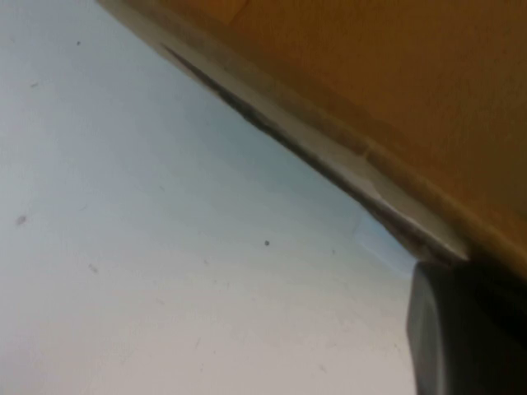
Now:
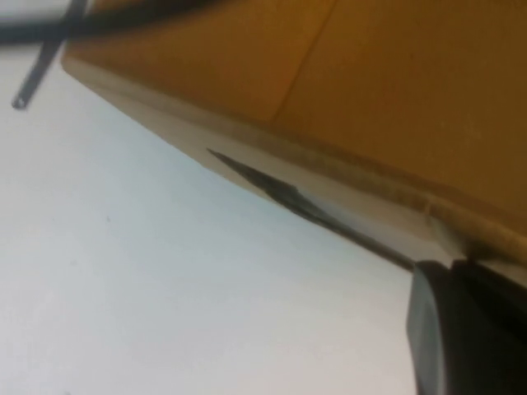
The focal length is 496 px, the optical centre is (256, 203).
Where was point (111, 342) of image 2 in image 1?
[76, 176]
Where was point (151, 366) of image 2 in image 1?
[120, 201]
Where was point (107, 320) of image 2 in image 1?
[71, 153]
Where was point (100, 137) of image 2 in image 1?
out of view
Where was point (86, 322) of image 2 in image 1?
[46, 154]
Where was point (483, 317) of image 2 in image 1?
on the gripper
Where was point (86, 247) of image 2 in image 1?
[47, 76]
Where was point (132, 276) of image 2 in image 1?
[101, 111]
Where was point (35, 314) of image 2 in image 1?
out of view
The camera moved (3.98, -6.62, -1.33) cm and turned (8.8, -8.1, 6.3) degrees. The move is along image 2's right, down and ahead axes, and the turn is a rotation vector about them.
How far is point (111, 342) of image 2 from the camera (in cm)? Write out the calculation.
Same point in image 1: (76, 176)
Lens distortion: small
With the camera's turn undone = (76, 176) rotated by (-8.8, 8.1, -6.3) degrees = (153, 267)
Disparity in y = 267 − 342 = -75 px
Pixels from centre = 267 − 203 = 64 px
Depth = (focal length × move down − pixels from centre × move ahead) / disparity = (496 × (-6.62) − 64 × (-1.33)) / (-75) = (-3283.52 − (-85.12)) / (-75) = -3198.4 / (-75) = 42.6 cm
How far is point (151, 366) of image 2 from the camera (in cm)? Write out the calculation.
Same point in image 1: (120, 201)
Lens distortion: small
With the camera's turn undone = (120, 201) rotated by (-8.8, 8.1, -6.3) degrees = (197, 288)
Disparity in y = 288 − 366 = -78 px
Pixels from centre = 288 − 203 = 85 px
Depth = (focal length × move down − pixels from centre × move ahead) / disparity = (496 × (-6.62) − 85 × (-1.33)) / (-78) = (-3283.52 − (-113.05)) / (-78) = -3170.47 / (-78) = 40.6 cm
